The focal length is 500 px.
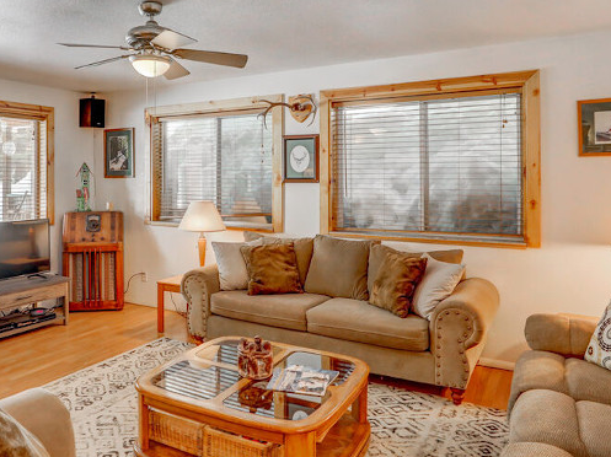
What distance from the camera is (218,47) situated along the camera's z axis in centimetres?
372

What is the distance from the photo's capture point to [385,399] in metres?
3.39

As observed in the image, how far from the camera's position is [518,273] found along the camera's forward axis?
3.93 metres

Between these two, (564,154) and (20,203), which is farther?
(20,203)

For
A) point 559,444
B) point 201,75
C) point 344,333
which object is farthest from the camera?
point 201,75

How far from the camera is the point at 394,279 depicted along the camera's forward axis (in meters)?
3.64

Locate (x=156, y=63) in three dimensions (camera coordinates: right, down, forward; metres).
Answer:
(-0.83, -0.93, 2.67)

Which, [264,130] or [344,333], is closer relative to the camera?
[344,333]

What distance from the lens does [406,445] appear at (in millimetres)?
2829

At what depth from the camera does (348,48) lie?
3869mm

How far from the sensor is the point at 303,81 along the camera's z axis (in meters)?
4.61

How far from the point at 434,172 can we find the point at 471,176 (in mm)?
293

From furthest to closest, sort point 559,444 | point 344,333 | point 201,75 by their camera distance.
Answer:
point 201,75, point 344,333, point 559,444

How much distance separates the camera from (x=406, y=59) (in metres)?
4.17

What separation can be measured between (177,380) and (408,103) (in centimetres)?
289

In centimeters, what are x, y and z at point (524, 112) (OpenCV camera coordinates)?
(166, -90, 381)

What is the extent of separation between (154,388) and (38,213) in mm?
3725

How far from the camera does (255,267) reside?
4131 mm

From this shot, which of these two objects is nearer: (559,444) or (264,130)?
(559,444)

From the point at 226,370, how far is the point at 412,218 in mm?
2194

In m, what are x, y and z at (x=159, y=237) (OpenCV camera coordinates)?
(-1.66, 0.09, 5.58)

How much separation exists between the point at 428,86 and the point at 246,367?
8.83 feet

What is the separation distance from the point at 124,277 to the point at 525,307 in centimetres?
421
